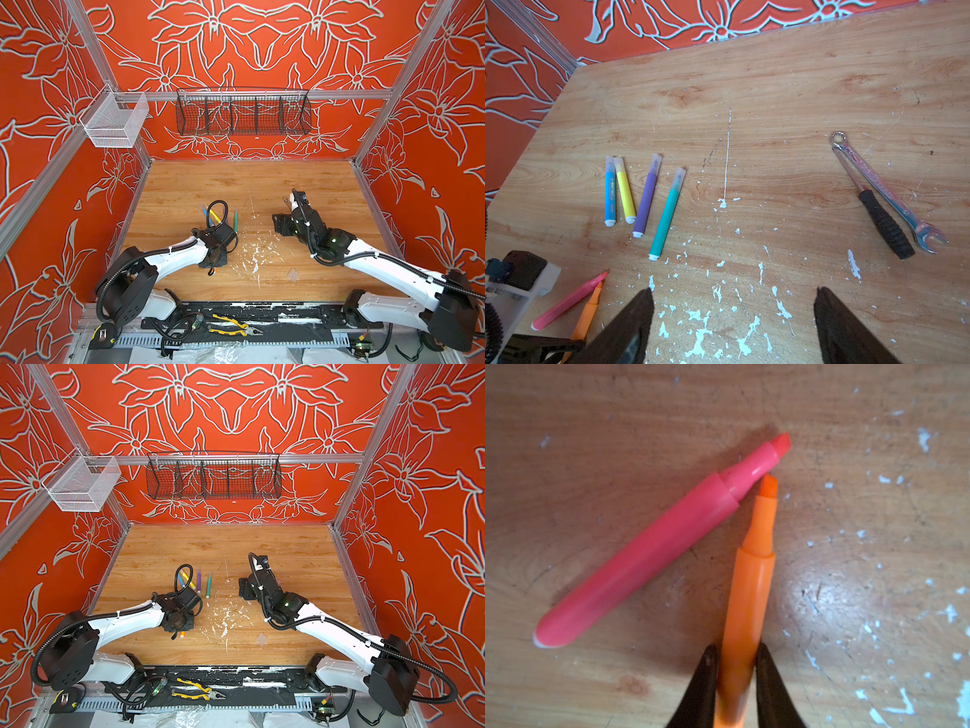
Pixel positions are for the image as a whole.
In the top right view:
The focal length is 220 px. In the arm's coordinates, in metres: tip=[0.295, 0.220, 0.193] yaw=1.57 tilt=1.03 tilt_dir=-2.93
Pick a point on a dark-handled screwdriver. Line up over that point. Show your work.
Dark-handled screwdriver: pixel (880, 216)
Spot straight below the gripper: (784, 305)
Gap right in the image: about 0.115 m
Gap up in the image: about 0.077 m
Image right, in the arm's axes = (cos(yaw), sin(yaw)) = (cos(1.57), sin(1.57)) = (0.001, 1.000)
Image up, in the arm's axes = (-sin(yaw), cos(yaw)) = (-1.000, 0.001)
Move = gap right * image right + gap up * image up = 0.115 * (0.001, 1.000) + 0.077 * (-1.000, 0.001) = (-0.077, 0.115) m
Target = tip + move = (0.295, 0.220) + (-0.077, 0.115) = (0.218, 0.335) m
Length of the move = sqrt((-0.077)^2 + 0.115^2) = 0.138 m
Lined up to begin with (within 0.02 m)? 0.138 >= 0.02, so no
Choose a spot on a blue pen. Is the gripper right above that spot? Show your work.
Blue pen: pixel (610, 195)
Spot straight below the gripper: (784, 305)
Gap right in the image: about -0.274 m
Gap up in the image: about 0.156 m
Image right, in the arm's axes = (cos(yaw), sin(yaw)) = (cos(1.57), sin(1.57)) = (0.001, 1.000)
Image up, in the arm's axes = (-sin(yaw), cos(yaw)) = (-1.000, 0.001)
Move = gap right * image right + gap up * image up = -0.274 * (0.001, 1.000) + 0.156 * (-1.000, 0.001) = (-0.156, -0.274) m
Target = tip + move = (0.295, 0.220) + (-0.156, -0.274) = (0.139, -0.054) m
Length of the move = sqrt((-0.156)^2 + (-0.274)^2) = 0.315 m
Lined up (within 0.02 m)? 0.315 >= 0.02, so no
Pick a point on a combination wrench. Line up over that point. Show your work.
Combination wrench: pixel (884, 188)
Spot straight below the gripper: (784, 305)
Gap right in the image: about 0.131 m
Gap up in the image: about 0.110 m
Image right, in the arm's axes = (cos(yaw), sin(yaw)) = (cos(1.57), sin(1.57)) = (0.001, 1.000)
Image up, in the arm's axes = (-sin(yaw), cos(yaw)) = (-1.000, 0.001)
Move = gap right * image right + gap up * image up = 0.131 * (0.001, 1.000) + 0.110 * (-1.000, 0.001) = (-0.110, 0.131) m
Target = tip + move = (0.295, 0.220) + (-0.110, 0.131) = (0.185, 0.351) m
Length of the move = sqrt((-0.110)^2 + 0.131^2) = 0.171 m
Lined up to begin with (within 0.02 m)? 0.171 >= 0.02, so no
